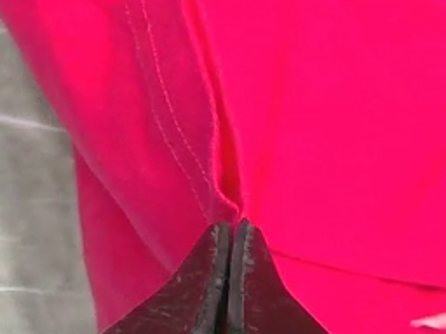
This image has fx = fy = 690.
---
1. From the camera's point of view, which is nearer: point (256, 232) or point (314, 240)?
point (256, 232)
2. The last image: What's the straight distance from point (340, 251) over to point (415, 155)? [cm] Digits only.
7
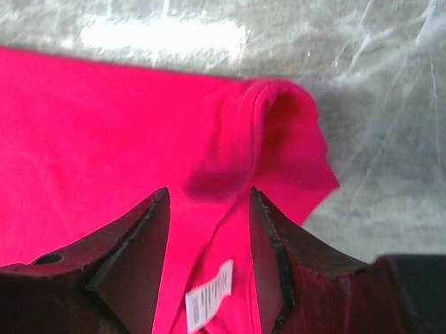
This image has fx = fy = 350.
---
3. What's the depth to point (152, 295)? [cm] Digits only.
12
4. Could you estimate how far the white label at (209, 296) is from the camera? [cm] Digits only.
19
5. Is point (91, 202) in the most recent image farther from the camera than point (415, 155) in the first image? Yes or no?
no
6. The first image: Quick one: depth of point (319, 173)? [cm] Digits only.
37
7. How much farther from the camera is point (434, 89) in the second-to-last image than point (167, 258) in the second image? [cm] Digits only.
18
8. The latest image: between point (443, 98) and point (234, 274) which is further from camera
point (234, 274)
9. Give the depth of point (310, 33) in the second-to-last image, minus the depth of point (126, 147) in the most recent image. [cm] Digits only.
17
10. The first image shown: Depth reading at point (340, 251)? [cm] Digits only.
37
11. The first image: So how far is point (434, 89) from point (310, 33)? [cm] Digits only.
8
